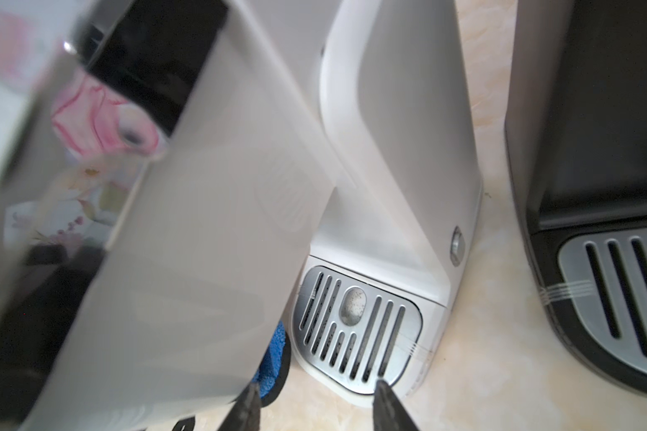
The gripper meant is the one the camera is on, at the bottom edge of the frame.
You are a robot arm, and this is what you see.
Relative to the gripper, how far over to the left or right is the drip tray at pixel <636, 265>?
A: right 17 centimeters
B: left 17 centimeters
A
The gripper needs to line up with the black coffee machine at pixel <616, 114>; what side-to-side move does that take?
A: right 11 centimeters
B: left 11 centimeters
A
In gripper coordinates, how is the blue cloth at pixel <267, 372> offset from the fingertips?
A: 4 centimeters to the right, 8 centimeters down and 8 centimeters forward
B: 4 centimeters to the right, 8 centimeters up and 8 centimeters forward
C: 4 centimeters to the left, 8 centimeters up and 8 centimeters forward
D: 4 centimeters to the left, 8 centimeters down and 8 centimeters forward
D
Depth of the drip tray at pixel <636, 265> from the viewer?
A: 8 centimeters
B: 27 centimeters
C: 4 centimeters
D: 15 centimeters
D
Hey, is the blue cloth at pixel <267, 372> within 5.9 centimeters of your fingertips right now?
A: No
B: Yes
A
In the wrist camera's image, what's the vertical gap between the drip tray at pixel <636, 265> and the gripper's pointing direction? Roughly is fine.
Up 1 centimeter.
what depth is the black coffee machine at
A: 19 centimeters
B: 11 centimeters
B
